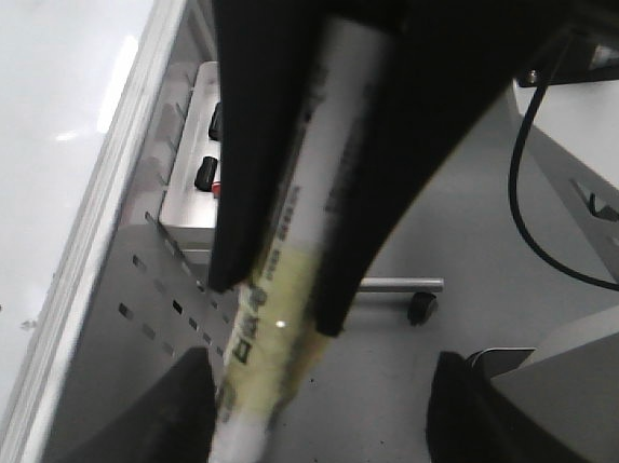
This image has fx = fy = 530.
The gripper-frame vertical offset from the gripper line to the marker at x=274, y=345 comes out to 9 mm up.
